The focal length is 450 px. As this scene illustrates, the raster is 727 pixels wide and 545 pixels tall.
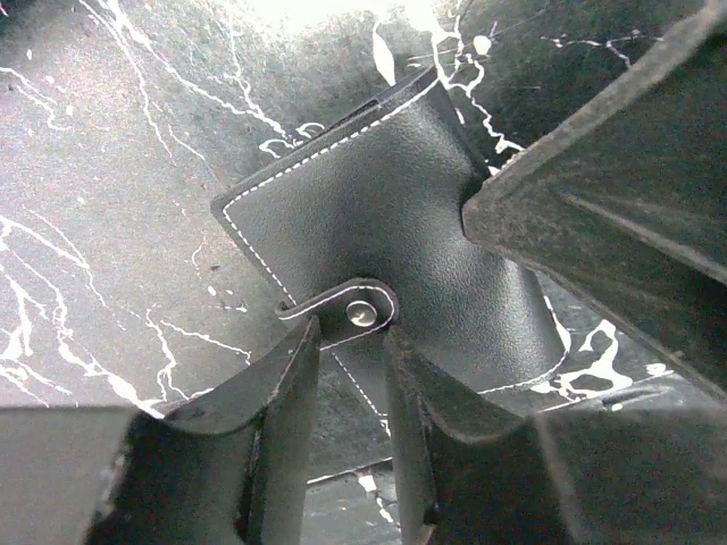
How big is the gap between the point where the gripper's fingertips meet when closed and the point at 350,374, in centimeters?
1.9

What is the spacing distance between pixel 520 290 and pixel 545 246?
0.04 meters

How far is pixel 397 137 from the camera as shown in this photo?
116 millimetres

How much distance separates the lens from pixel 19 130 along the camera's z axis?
0.453 ft

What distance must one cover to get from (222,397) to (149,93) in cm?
9.8

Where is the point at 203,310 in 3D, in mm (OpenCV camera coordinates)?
(-58, 13, 171)

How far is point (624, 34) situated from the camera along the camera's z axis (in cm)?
11.8

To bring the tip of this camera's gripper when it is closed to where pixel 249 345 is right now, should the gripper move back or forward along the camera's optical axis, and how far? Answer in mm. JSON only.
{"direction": "forward", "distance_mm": 29}

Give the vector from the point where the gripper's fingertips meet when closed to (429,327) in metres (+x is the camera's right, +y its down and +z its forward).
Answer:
(0.026, -0.002, -0.003)

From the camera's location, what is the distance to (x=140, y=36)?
12.4 cm

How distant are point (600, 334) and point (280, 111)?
0.14 metres

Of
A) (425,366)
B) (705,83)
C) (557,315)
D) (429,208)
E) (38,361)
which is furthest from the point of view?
(38,361)

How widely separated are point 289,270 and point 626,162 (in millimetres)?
96

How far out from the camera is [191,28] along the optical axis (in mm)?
122

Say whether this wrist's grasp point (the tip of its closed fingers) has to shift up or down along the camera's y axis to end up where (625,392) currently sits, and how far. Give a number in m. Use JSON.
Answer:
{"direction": "down", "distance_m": 0.030}

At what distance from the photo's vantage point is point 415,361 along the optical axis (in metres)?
0.10

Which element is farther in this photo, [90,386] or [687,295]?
[90,386]

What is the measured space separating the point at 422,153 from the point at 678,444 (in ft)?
0.32

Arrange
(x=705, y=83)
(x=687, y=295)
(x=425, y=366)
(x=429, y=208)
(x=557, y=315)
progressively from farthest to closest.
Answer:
(x=557, y=315)
(x=429, y=208)
(x=425, y=366)
(x=687, y=295)
(x=705, y=83)

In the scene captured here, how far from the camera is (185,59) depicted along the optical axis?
126 mm

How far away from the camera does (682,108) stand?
0.208ft

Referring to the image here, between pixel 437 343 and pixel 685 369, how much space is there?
0.08 metres

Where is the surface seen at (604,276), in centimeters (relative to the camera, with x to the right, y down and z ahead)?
(5.2, 0.0, 9.3)

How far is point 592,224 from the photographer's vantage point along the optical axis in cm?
8.8

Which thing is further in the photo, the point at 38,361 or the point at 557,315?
the point at 38,361

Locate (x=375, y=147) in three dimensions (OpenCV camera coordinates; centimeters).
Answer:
(0.5, -3.4, 11.8)

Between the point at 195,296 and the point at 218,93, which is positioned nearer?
the point at 218,93
